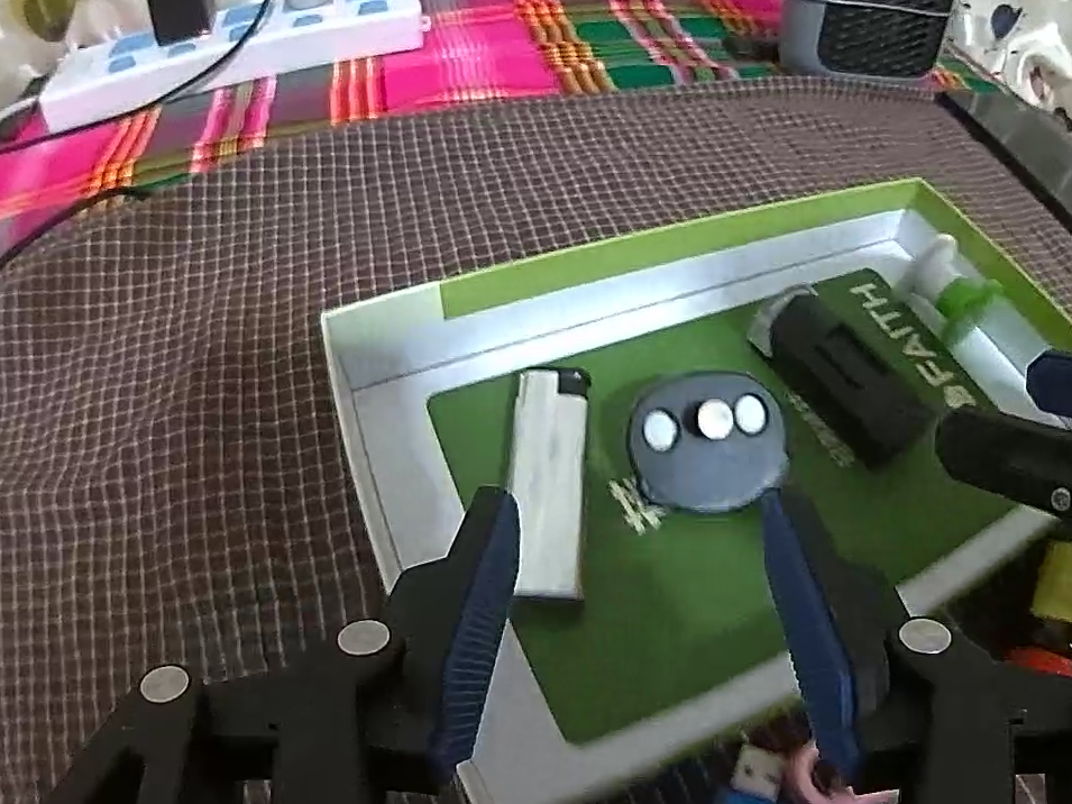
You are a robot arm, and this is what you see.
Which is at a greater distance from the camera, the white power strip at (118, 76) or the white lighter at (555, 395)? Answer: The white power strip.
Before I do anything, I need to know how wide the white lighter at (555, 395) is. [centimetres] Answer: 2.0cm.
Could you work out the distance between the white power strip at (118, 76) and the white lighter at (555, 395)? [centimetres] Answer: 34.2cm.
